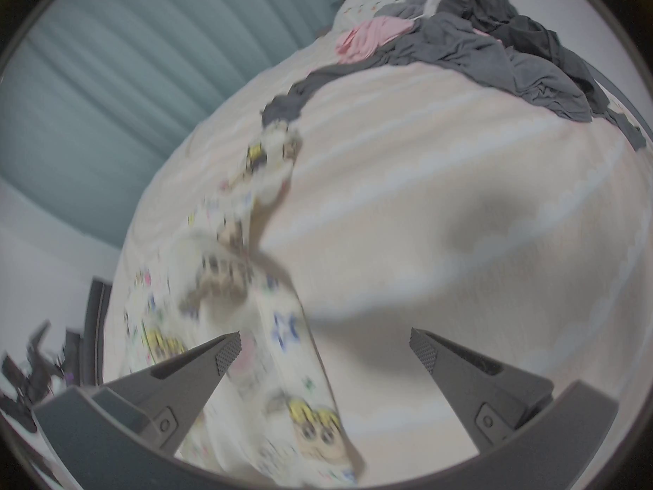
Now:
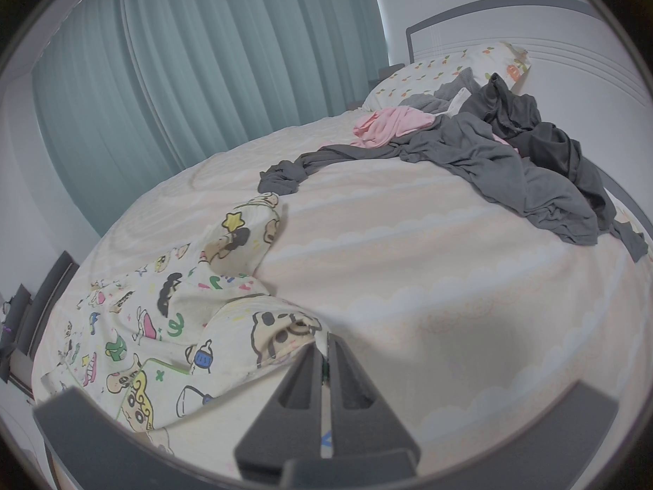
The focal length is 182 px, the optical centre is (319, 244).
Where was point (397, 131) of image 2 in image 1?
[380, 40]
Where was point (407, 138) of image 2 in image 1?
[391, 44]
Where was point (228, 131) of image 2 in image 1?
[203, 100]
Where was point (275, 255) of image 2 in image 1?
[303, 166]
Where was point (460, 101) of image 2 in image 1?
[434, 4]
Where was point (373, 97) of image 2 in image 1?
[342, 18]
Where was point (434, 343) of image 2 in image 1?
[463, 188]
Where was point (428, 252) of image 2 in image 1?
[438, 128]
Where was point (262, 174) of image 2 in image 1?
[262, 113]
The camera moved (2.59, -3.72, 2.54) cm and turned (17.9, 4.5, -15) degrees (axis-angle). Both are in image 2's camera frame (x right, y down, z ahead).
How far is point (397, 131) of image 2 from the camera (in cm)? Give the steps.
In image 1: (380, 40)
Lens distortion: too large to triangulate
Estimated depth ≈ 27.2 cm
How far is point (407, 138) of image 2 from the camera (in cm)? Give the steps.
In image 1: (391, 44)
Lens distortion: too large to triangulate
Estimated depth ≈ 26.6 cm
